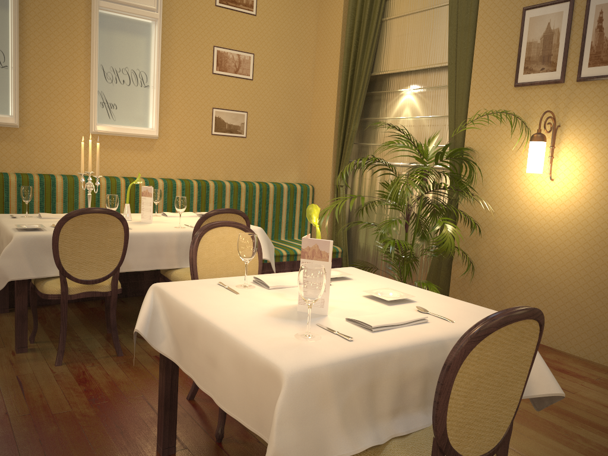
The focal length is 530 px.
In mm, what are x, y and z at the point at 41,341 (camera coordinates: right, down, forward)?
(-1745, 753, 3506)

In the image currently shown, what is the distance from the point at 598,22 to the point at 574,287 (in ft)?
6.27

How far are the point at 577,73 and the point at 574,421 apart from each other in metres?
2.46

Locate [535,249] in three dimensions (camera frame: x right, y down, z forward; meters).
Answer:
(1.83, 0.17, 4.16)

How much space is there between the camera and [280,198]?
20.4 feet

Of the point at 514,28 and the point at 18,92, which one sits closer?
the point at 514,28

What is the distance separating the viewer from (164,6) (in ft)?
17.4

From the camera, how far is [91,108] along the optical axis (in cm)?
503

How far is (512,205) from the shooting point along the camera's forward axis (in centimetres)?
432

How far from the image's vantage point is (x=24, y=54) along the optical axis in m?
4.66

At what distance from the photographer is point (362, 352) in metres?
1.57

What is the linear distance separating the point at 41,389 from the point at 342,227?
2559 millimetres

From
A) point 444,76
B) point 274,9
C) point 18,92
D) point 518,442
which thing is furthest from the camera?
point 274,9

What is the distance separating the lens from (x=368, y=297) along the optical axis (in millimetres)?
2205

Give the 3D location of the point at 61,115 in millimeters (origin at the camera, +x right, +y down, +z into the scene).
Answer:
(-2259, -1048, 4904)

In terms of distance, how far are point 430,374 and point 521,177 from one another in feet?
9.85

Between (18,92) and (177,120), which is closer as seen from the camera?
(18,92)

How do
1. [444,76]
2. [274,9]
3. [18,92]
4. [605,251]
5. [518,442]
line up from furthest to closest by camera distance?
[274,9]
[444,76]
[18,92]
[605,251]
[518,442]

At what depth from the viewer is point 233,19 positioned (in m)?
5.75

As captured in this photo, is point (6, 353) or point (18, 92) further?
point (18, 92)

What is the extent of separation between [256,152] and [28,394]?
3934mm

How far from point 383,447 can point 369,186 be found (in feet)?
15.1

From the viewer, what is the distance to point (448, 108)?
4.84 m
